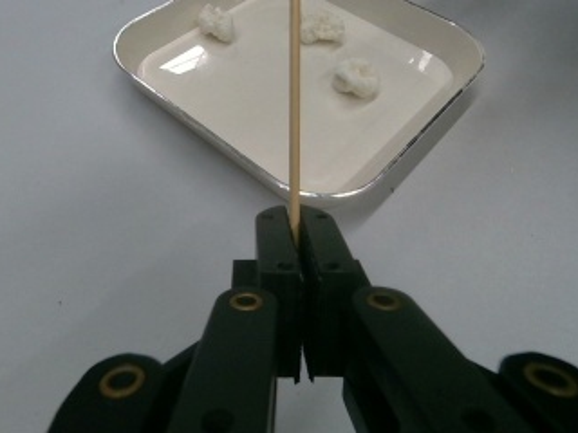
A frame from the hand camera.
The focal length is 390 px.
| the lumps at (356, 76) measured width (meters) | 0.02 |
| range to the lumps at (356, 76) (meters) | 0.19 |
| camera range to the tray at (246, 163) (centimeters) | 16 |
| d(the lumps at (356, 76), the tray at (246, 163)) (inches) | 3 |
